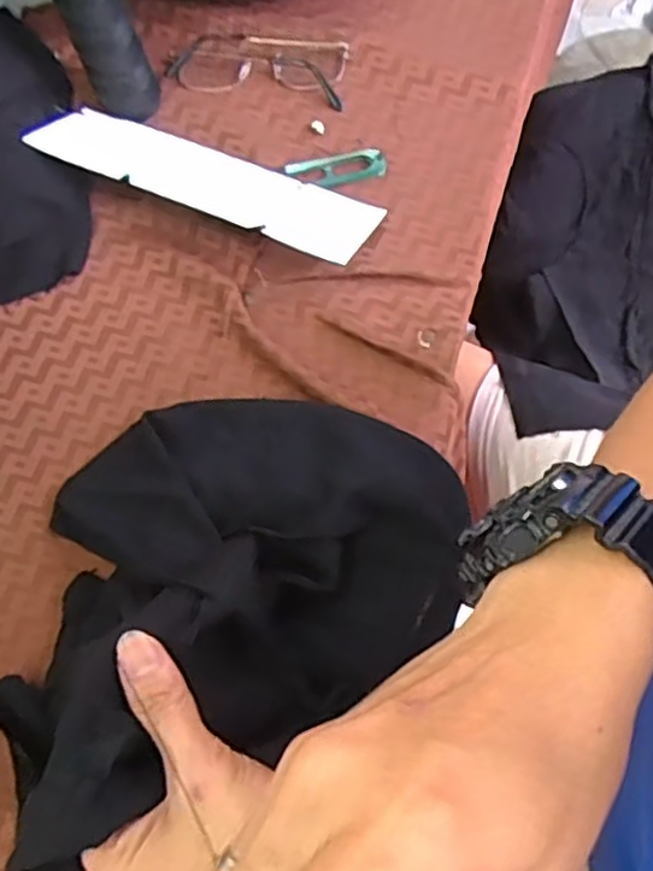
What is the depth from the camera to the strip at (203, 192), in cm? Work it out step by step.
Opposite edges: (45, 125), (369, 240)
Real size across the line of sight ≈ 22.8 cm
Size in pixels = √((369 − 45)² + (240 − 125)²) = 344 px
Focal length ≈ 750 px
Depth = focal length × real size ÷ size in pixels = 750 × 22.8 ÷ 344 = 49.7 cm
